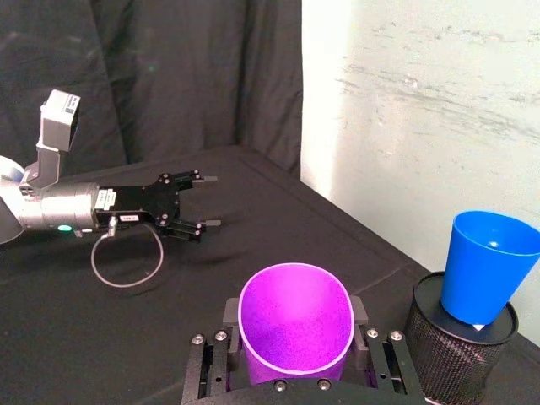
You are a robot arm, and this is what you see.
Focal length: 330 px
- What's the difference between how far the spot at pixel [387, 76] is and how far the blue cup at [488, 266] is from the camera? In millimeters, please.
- 557 millimeters
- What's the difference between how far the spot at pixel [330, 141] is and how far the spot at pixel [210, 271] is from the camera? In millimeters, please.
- 592 millimeters
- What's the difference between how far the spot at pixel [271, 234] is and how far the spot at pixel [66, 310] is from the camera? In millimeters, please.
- 145 millimeters
